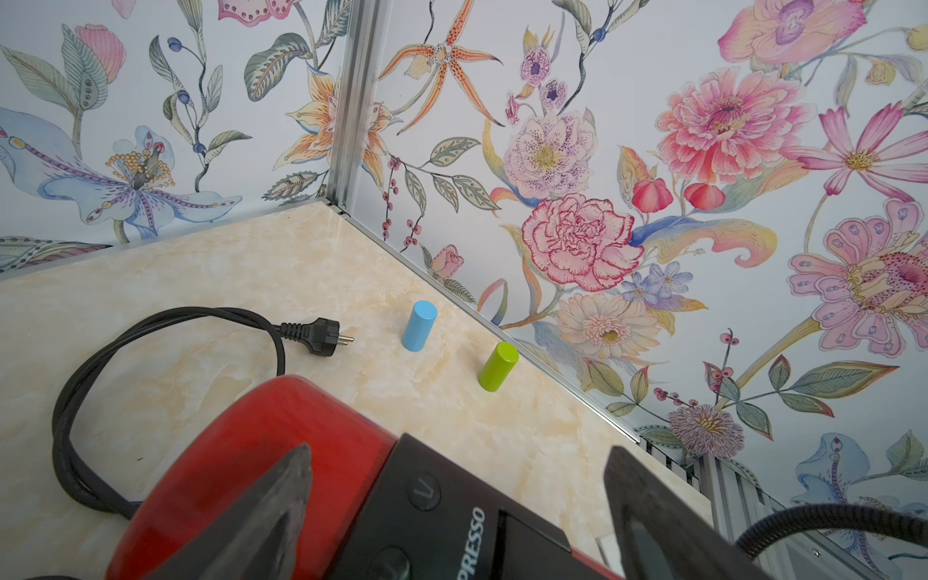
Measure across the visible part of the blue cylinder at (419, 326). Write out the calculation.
True span: about 6.3 cm
Opposite edges: (411, 351), (428, 302)
Span in pixels = sqrt((428 - 411)^2 + (351 - 302)^2) = 52 px
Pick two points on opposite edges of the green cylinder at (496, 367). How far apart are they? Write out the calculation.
True span: about 6.4 cm
Opposite edges: (483, 387), (512, 345)
Span in pixels = sqrt((512 - 483)^2 + (387 - 345)^2) = 51 px
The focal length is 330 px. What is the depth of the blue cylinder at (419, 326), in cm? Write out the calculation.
Distance = focal length * true span / span in pixels = 330 * 6.3 / 52 = 40.0 cm
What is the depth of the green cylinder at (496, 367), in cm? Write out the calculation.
Distance = focal length * true span / span in pixels = 330 * 6.4 / 51 = 41.4 cm
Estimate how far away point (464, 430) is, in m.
0.358
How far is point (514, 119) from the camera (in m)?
0.444
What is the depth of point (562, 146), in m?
0.427
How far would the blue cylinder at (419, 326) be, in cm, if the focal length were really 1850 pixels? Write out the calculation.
Distance = focal length * true span / span in pixels = 1850 * 6.3 / 52 = 224.1 cm
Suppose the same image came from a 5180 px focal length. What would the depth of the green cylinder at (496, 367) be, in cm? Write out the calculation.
Distance = focal length * true span / span in pixels = 5180 * 6.4 / 51 = 650.0 cm
